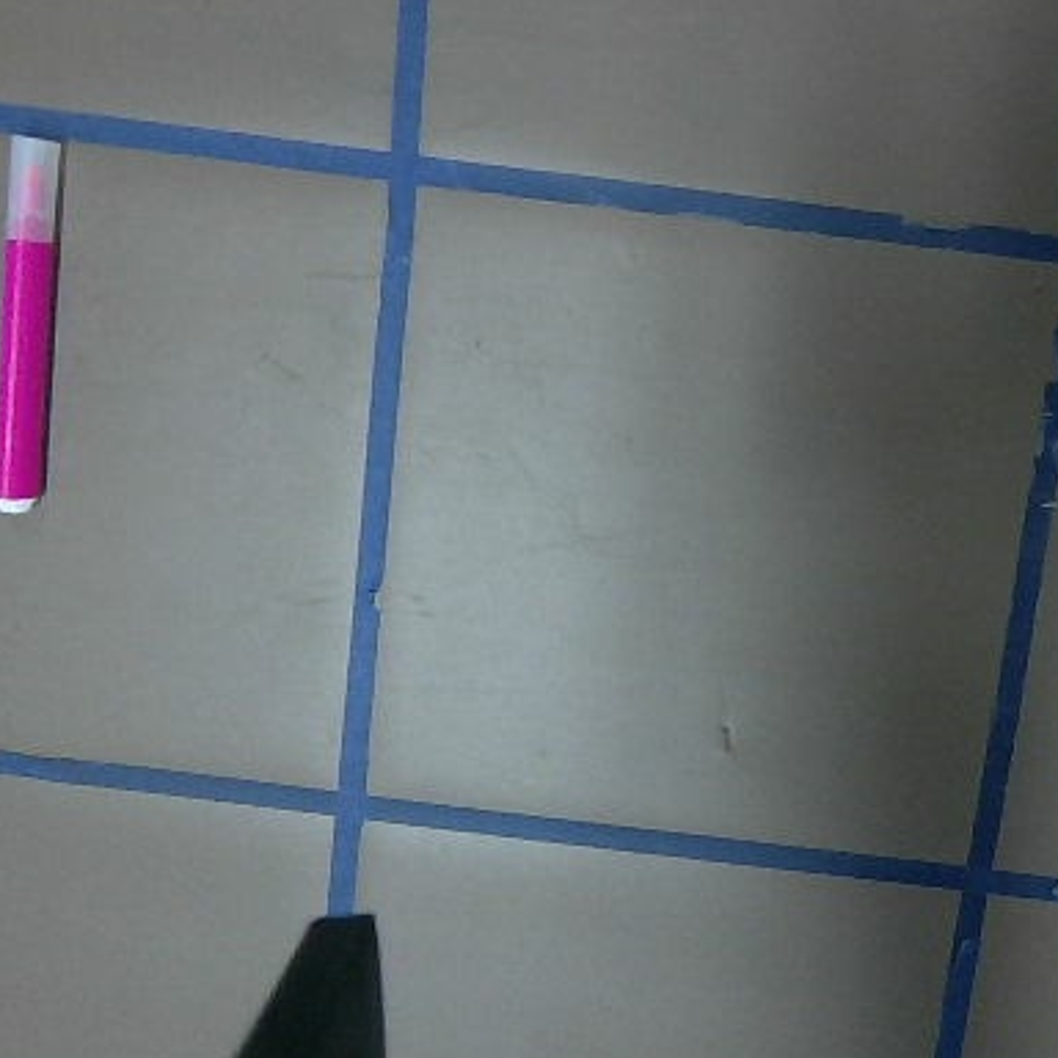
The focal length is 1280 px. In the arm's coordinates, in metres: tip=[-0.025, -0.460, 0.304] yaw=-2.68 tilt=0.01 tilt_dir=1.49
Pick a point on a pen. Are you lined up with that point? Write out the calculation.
Pen: pixel (34, 172)
Going straight down, the gripper lands at: (706, 533)
Offset right in the picture ≈ -0.234 m
Offset up in the picture ≈ 0.135 m
Picture right, in the arm's axes = (cos(yaw), sin(yaw)) = (cos(-2.68), sin(-2.68)) = (-0.895, -0.445)
Picture up, in the arm's axes = (-sin(yaw), cos(yaw)) = (0.445, -0.895)
Move = offset right * picture right + offset up * picture up = -0.234 * (-0.895, -0.445) + 0.135 * (0.445, -0.895) = (0.270, -0.017) m
Goal = tip + move = (-0.025, -0.460) + (0.270, -0.017) = (0.245, -0.477) m
Distance to move = sqrt(0.270^2 + (-0.017)^2) = 0.271 m
Lined up (within 0.02 m)? 0.271 >= 0.02, so no
